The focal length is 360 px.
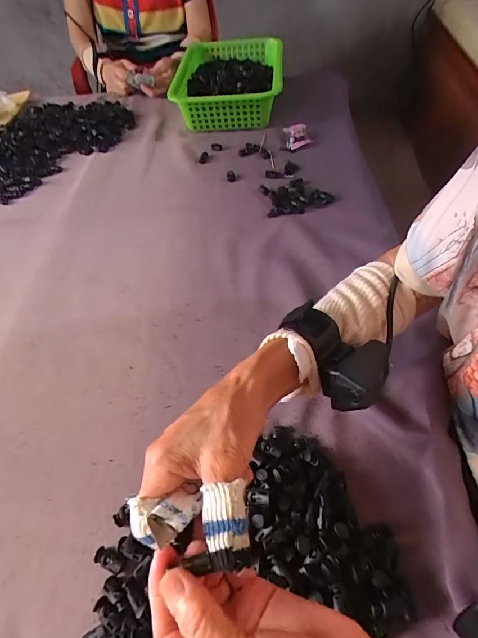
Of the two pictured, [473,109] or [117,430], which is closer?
[117,430]

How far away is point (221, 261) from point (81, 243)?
228 millimetres

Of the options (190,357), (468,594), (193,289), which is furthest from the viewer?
(193,289)

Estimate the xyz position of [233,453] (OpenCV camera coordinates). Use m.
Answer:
(-0.004, 0.080, 0.214)

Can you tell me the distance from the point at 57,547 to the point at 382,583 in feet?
0.919

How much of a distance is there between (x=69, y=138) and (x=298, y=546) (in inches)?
32.42

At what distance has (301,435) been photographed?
14.40 inches

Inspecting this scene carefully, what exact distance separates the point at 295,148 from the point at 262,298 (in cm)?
36.4

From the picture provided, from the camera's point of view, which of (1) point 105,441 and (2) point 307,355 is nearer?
(2) point 307,355

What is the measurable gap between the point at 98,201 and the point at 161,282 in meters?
0.224

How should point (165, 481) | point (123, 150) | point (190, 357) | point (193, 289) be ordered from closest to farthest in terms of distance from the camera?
point (165, 481) < point (190, 357) < point (193, 289) < point (123, 150)

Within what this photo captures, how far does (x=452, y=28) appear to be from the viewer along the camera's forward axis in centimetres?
127.3

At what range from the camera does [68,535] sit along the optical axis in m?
0.333

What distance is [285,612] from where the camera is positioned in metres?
0.203

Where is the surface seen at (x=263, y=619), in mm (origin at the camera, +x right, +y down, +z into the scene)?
(14, 170, 204)

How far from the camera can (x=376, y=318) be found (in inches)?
12.59

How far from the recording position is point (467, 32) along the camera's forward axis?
4.092 feet

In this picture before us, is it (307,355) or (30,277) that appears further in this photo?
(30,277)

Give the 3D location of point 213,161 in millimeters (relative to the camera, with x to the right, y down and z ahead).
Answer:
(-48, -304, 696)

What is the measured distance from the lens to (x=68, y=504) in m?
0.347

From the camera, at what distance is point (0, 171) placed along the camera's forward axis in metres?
0.686

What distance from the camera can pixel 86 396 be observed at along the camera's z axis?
0.411 metres

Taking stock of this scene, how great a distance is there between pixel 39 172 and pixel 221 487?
0.719 m
